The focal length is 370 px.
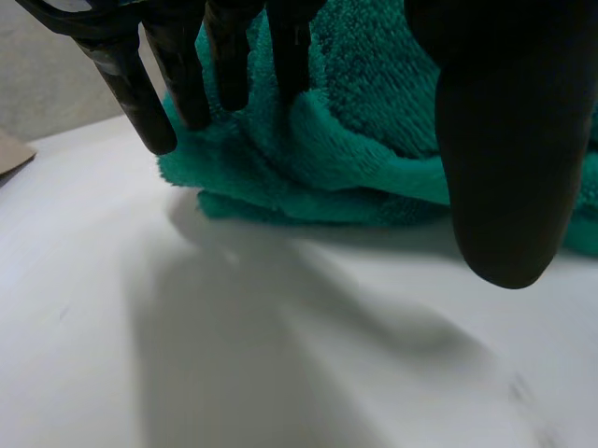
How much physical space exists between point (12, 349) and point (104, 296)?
0.041 m

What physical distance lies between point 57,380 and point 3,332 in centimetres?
5.4

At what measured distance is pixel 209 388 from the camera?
0.425 feet

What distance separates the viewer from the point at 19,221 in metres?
0.273

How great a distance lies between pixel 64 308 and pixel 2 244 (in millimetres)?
114

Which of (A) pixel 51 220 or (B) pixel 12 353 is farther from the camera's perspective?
(A) pixel 51 220

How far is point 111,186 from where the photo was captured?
305 mm

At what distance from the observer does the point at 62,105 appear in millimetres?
570

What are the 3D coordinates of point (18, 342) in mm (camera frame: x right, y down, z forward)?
(-126, 51, 162)

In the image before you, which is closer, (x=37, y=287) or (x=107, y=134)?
(x=37, y=287)

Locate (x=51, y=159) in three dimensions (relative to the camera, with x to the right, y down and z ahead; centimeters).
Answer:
(-28.8, -7.9, 42.2)

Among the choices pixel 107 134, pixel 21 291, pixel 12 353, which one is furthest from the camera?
pixel 107 134

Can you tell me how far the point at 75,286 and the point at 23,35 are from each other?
52.3cm

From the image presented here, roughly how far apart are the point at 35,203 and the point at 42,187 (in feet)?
0.135

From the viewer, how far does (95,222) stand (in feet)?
0.820

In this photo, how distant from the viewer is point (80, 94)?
57.7 centimetres

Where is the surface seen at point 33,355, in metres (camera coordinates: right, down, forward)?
(-0.113, 0.054, 0.154)

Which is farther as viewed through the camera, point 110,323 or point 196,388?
point 110,323

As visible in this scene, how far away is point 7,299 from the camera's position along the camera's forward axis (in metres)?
0.191

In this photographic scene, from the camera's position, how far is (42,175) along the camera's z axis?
36.8 cm

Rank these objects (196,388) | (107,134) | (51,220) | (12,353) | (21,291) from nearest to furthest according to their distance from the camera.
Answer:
1. (196,388)
2. (12,353)
3. (21,291)
4. (51,220)
5. (107,134)

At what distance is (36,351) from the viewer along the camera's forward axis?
0.155m

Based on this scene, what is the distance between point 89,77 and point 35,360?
56.0cm
